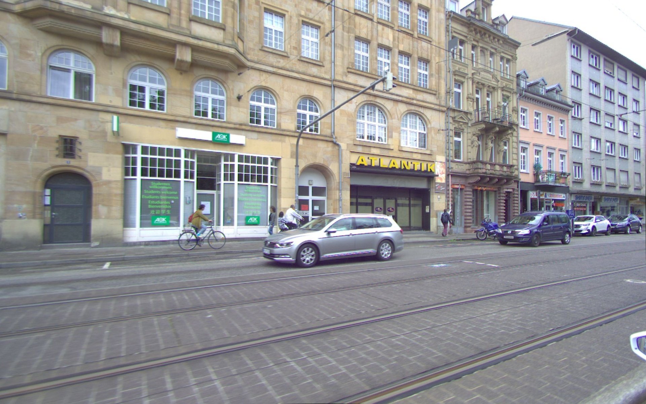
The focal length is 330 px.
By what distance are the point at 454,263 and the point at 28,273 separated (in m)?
10.6

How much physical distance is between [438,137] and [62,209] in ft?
70.0

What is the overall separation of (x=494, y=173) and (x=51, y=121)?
25.9 metres

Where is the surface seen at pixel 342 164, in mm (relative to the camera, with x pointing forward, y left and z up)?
(18916, -937, 2184)

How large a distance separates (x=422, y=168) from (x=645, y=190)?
4045cm

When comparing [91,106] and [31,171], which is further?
[91,106]

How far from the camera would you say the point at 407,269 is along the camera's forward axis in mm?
7788

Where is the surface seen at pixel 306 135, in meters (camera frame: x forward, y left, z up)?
(17.80, 1.02, 3.58)

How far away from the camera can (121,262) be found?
969 centimetres

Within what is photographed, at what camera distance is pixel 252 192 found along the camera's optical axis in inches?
643

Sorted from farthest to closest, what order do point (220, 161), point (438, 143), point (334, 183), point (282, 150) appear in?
1. point (438, 143)
2. point (334, 183)
3. point (282, 150)
4. point (220, 161)

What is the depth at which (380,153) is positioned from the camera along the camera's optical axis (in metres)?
20.3

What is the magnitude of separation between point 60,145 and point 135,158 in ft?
9.93

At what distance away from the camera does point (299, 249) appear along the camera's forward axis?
9022 mm

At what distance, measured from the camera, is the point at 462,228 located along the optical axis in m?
24.3

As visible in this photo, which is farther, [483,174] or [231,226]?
[483,174]

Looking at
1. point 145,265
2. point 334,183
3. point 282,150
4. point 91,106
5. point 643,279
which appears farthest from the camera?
point 334,183

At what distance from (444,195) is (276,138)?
42.3ft

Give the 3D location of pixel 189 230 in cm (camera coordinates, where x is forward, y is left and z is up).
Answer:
(1491, 613, -112)

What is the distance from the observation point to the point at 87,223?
13.0 m

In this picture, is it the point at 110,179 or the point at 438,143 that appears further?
the point at 438,143

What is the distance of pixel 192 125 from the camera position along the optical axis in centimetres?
1489

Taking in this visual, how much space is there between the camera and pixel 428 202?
75.0 feet
